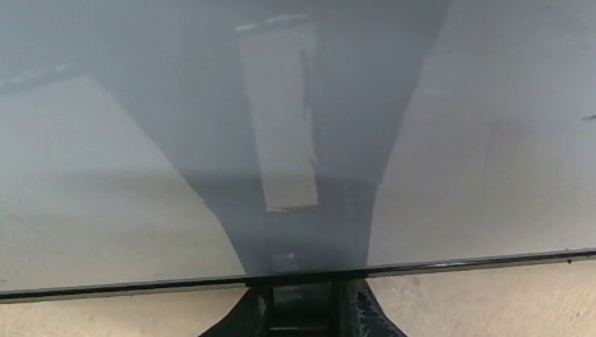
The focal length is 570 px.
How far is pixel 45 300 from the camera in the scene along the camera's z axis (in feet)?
0.486

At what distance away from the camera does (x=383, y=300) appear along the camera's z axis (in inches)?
6.03

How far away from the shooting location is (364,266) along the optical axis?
129 mm

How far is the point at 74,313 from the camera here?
0.150 meters

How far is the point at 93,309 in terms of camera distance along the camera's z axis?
0.150 m

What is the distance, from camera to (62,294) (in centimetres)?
14.4

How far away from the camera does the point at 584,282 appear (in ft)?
0.511

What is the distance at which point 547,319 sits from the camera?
158 mm

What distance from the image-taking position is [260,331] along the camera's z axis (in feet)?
0.340
